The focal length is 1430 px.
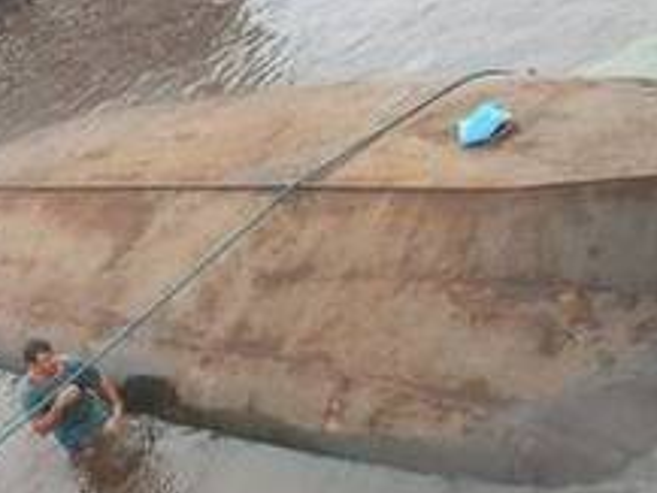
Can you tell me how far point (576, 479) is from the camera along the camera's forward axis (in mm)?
7238

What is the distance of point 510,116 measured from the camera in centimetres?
927

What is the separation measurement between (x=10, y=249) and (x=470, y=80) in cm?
454

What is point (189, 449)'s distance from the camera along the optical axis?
9.43 m

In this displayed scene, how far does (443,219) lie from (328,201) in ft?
3.97

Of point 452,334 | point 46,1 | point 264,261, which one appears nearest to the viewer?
point 452,334

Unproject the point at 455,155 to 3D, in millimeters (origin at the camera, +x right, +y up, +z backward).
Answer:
(812, 574, -9100)

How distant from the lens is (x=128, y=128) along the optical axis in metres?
13.9

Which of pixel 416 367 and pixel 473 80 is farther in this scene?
pixel 473 80

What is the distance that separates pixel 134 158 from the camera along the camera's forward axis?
41.2 ft

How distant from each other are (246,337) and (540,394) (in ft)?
8.23

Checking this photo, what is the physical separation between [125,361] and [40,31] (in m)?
12.2

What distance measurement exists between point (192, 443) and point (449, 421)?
236cm

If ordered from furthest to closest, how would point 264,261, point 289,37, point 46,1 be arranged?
point 46,1 → point 289,37 → point 264,261

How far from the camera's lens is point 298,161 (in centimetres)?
1050

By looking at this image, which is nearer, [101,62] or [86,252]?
[86,252]

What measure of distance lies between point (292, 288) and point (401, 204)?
927mm

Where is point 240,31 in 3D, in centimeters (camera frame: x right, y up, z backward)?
(-108, 265, -1791)

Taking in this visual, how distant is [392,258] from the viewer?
8.69 m

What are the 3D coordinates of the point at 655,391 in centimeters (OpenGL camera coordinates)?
(165, -73, -712)

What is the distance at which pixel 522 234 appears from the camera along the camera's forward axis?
797 centimetres

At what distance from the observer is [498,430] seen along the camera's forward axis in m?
7.51

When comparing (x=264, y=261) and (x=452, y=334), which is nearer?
(x=452, y=334)
